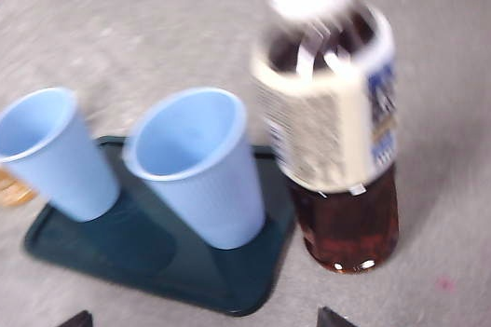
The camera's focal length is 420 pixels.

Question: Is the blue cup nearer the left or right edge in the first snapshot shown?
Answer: left

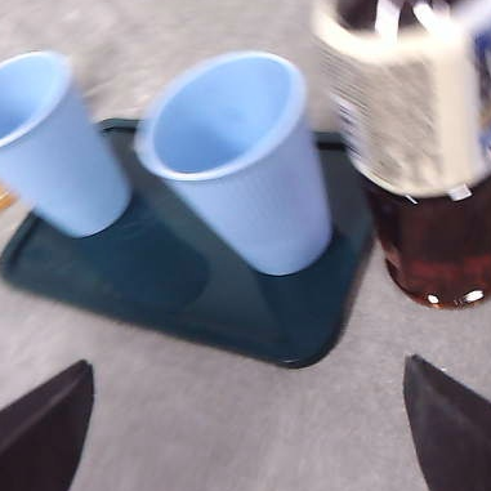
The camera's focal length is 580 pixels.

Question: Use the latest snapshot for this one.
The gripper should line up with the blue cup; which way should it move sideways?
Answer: left

